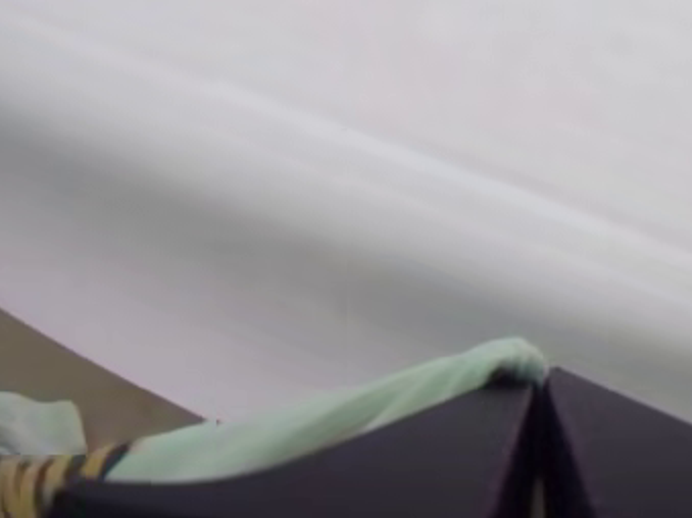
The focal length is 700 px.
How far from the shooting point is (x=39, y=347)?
0.538m

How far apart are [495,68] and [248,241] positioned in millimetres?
226

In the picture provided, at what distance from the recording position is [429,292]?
1.644 feet

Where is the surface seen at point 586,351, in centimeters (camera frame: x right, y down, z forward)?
(17.4, 7.0, 49.0)

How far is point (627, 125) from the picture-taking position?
1.314 feet

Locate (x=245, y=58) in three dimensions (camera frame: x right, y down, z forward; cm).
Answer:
(-7.1, -13.1, 45.6)

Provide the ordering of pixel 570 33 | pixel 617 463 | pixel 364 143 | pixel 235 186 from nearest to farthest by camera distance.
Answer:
pixel 617 463, pixel 570 33, pixel 364 143, pixel 235 186

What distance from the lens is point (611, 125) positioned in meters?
0.404

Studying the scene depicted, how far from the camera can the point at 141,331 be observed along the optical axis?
23.27 inches

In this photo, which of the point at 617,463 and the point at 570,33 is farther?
the point at 570,33

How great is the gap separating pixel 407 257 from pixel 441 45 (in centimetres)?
15.3

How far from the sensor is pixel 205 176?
1.674 feet

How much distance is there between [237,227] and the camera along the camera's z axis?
0.523 m

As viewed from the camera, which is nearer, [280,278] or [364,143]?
[364,143]

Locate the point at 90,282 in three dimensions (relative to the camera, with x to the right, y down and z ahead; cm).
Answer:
(-23.0, 2.3, 59.8)

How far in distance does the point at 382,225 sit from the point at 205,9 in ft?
0.632

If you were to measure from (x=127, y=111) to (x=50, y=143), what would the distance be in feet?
0.303

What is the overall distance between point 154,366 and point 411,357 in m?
0.211

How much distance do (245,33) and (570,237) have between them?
256 mm

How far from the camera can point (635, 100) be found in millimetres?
391

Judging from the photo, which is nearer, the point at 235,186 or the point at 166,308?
the point at 235,186

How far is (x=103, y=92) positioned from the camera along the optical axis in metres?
0.504

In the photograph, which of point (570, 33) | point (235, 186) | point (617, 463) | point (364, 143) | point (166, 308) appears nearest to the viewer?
point (617, 463)
